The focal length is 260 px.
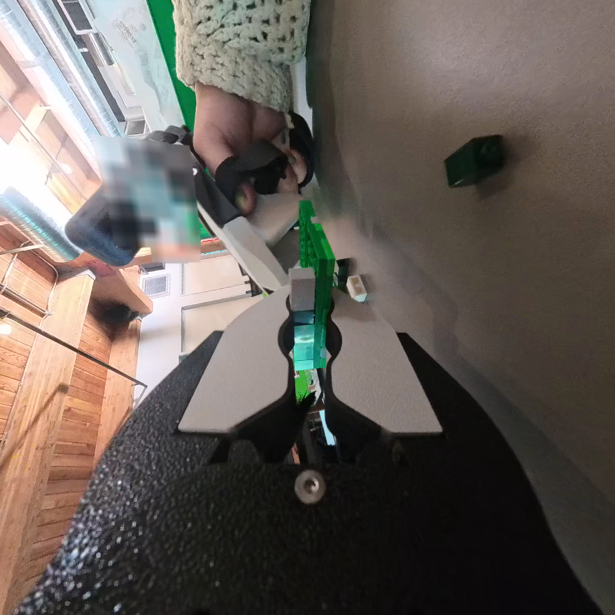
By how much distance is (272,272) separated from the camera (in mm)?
153

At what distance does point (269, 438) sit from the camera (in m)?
0.07

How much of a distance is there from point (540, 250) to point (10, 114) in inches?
207.35

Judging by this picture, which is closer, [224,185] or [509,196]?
[509,196]

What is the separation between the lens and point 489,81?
6.3 centimetres

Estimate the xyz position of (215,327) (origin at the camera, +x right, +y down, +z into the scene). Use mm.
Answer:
(-1628, 355, 4578)

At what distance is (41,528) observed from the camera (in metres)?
2.57

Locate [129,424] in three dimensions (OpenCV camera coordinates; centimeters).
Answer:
(-4.4, 2.9, 6.4)

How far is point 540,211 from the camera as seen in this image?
5.8 cm

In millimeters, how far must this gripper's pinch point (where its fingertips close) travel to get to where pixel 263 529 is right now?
111

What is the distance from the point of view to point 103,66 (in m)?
4.69

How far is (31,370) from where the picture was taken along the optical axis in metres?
2.74

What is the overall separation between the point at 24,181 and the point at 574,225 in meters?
3.41

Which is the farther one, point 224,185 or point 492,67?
point 224,185

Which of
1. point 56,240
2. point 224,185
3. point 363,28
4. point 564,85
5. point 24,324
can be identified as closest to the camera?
point 564,85

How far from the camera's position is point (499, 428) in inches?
3.24

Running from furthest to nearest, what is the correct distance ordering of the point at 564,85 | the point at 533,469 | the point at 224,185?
the point at 224,185 > the point at 533,469 > the point at 564,85

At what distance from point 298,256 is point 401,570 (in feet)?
0.61

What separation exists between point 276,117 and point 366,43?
103mm

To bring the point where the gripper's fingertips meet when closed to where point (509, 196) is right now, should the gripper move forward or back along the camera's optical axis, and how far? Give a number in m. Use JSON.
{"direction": "back", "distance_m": 0.080}

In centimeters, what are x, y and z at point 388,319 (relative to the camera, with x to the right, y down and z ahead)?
(4.6, 0.7, 14.8)

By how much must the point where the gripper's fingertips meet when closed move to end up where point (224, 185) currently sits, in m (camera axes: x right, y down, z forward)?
(-0.053, -0.068, 0.019)

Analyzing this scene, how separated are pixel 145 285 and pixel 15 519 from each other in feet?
11.97

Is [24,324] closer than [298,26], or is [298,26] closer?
[298,26]

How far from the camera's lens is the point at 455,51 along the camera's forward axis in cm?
7.0

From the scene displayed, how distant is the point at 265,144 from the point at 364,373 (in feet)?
0.56

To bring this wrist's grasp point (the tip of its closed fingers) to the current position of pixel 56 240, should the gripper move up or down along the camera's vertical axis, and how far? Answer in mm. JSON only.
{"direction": "up", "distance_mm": 635}
